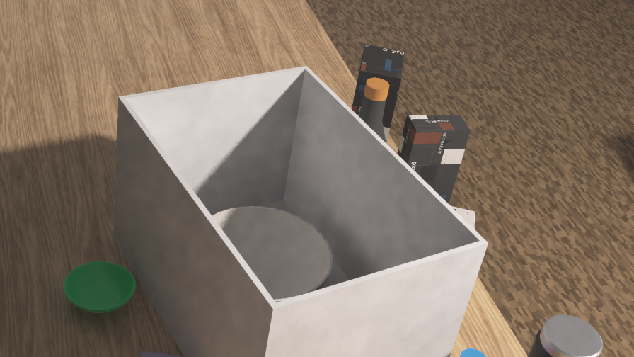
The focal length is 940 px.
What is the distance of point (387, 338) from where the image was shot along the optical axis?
995 millimetres

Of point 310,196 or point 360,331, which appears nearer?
point 360,331

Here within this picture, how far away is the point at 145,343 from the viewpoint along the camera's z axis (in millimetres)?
1099

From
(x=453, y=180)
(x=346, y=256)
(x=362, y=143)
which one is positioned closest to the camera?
(x=362, y=143)

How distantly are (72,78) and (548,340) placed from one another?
0.900 metres

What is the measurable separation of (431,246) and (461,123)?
10.69 inches

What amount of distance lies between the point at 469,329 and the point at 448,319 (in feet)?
0.566

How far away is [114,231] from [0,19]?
626 millimetres

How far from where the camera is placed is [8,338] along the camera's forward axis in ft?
3.520

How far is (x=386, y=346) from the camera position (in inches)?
39.51

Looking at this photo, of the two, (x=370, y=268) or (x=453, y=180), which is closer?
(x=370, y=268)

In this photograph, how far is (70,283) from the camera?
3.726 feet

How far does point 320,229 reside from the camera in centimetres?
128.0

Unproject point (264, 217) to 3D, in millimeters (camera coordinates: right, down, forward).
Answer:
(-67, 51, 1222)

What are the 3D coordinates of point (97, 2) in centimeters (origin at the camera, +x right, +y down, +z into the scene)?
(-41.0, -32.8, 176.0)

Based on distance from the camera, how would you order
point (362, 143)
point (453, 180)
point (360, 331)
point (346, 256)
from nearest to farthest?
point (360, 331) → point (362, 143) → point (346, 256) → point (453, 180)

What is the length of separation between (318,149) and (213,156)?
13.8 centimetres

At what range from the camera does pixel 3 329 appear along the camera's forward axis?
1.083 metres

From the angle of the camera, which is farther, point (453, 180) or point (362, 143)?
point (453, 180)

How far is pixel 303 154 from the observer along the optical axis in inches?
50.29

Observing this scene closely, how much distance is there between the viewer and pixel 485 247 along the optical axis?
99.3 centimetres

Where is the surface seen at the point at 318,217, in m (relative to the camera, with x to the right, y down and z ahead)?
(0.001, 0.053, 1.279)

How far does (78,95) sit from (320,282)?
0.598 m
